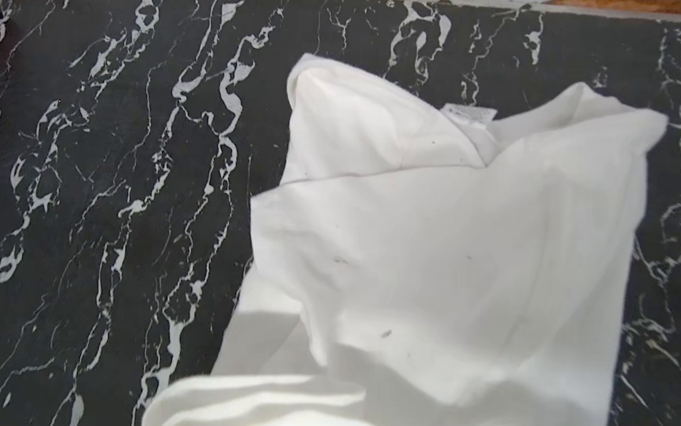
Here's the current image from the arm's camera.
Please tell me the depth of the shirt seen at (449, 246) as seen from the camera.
About 0.243 metres.
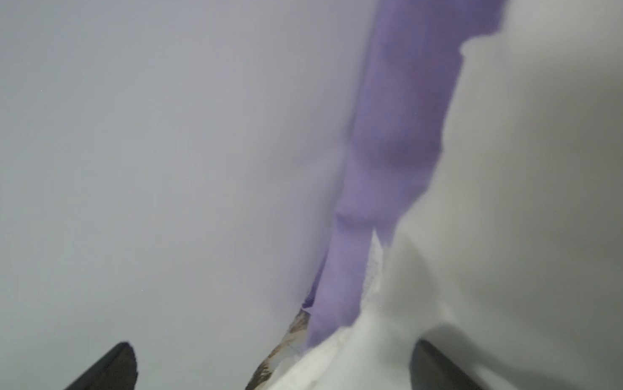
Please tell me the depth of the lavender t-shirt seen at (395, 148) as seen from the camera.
About 0.134 metres.
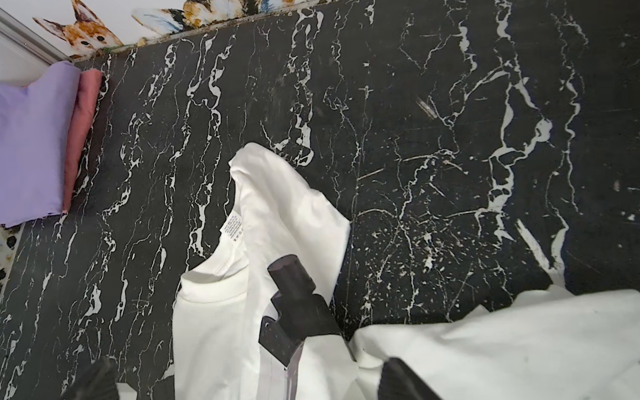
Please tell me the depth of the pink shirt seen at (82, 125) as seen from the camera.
About 0.494 metres.
